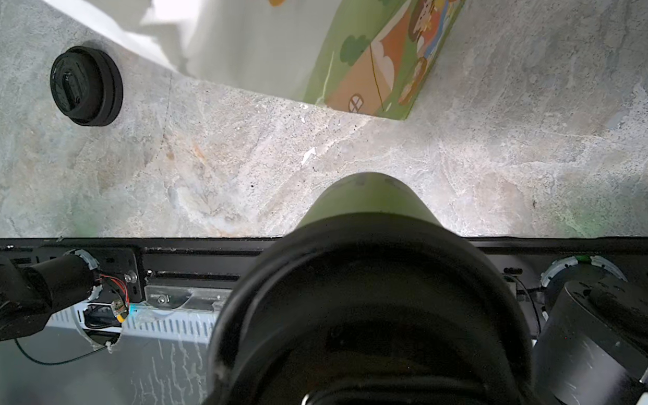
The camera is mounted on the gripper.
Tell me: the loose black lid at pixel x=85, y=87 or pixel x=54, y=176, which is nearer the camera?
loose black lid at pixel x=85, y=87
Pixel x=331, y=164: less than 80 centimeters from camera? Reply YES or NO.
YES
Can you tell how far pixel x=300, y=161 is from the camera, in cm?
38.4
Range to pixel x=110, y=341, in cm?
55.6
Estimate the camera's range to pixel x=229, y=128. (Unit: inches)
16.3
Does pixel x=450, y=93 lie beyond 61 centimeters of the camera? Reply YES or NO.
NO
